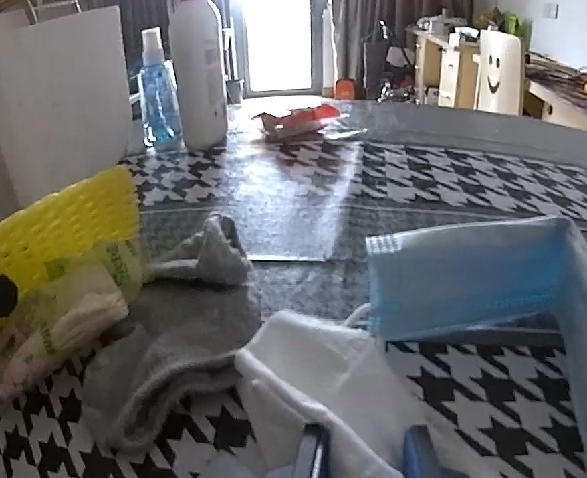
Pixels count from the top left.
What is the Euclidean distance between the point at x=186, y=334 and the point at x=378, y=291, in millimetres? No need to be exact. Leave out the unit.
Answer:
73
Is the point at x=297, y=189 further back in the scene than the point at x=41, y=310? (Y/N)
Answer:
Y
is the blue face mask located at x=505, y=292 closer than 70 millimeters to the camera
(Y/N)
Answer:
N
